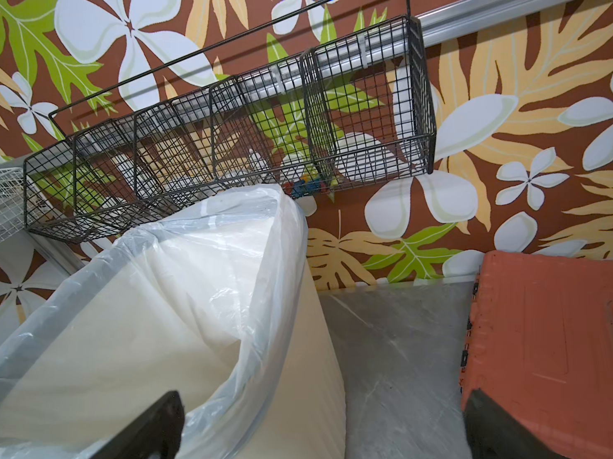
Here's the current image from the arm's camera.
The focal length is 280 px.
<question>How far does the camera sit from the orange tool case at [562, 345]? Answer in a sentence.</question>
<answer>Looking through the camera, the orange tool case at [562, 345] is about 13.3 in away.</answer>
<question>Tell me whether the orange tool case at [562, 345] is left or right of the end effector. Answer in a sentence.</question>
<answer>To line up with the orange tool case at [562, 345], the gripper must shift right.</answer>
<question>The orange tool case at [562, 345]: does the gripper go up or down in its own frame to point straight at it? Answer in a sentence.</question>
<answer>For pointing at the orange tool case at [562, 345], the required vertical shift in the tool frame is down.</answer>
